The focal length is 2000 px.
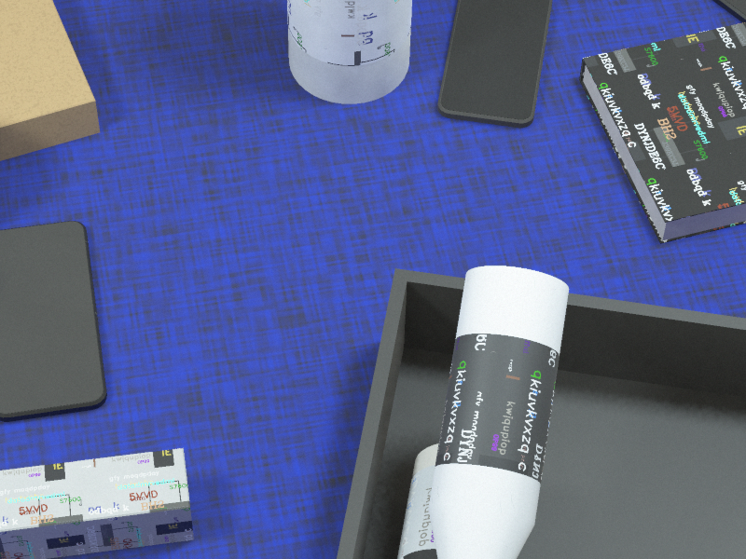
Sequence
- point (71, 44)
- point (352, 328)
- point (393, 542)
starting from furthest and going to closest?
point (71, 44), point (352, 328), point (393, 542)

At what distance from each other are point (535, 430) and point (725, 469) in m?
0.20

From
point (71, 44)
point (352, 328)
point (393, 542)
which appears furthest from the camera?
point (71, 44)

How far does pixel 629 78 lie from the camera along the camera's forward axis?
1.42 meters

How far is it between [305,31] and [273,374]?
0.25 metres

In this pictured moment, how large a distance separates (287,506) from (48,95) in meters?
0.35

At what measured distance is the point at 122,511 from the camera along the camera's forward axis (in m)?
1.18

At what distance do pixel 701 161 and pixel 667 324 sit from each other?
0.594 ft

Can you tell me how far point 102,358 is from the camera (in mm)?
1287

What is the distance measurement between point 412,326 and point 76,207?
0.847ft

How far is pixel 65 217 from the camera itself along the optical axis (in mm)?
1364

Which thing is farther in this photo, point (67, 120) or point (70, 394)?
point (67, 120)

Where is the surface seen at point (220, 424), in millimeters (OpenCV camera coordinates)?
(-97, 92, 1266)

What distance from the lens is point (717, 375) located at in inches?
49.89

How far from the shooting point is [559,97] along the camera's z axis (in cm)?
143.7

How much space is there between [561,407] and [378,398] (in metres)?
0.14

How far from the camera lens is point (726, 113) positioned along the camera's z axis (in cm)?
139.8

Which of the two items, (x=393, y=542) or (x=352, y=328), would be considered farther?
(x=352, y=328)

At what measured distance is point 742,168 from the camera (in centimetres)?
136.8

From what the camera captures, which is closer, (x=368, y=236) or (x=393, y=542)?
(x=393, y=542)

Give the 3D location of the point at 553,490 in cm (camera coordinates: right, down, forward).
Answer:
(11.2, 13.1, 123.7)

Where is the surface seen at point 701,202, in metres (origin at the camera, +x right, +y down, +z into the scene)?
(0.222, -0.052, 1.349)

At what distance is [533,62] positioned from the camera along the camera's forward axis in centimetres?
144.5
